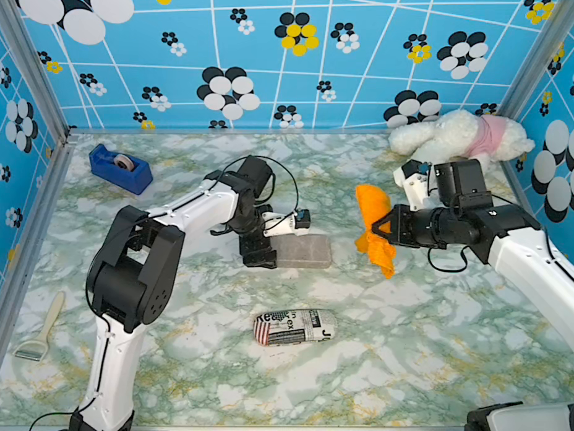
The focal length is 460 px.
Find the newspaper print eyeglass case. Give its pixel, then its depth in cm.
(279, 326), 86.1 cm
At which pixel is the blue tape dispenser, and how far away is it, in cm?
(133, 176), 106.3 cm
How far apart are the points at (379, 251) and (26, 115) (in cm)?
87.9
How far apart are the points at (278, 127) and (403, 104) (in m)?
0.339
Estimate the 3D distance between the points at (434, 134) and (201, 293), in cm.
68.3
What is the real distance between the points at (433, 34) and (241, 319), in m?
0.766
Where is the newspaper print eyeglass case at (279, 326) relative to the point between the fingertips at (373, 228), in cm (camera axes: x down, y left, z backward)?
18.8, 17.2, -1.8
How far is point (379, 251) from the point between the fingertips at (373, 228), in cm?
4.5
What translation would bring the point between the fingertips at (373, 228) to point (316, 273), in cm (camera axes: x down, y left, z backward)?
11.1, 8.7, -12.5
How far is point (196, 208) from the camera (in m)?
0.649
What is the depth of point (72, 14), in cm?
99.5
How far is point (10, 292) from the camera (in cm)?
98.5
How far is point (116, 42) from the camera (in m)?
1.067
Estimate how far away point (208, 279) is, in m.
0.958
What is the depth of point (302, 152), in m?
1.189
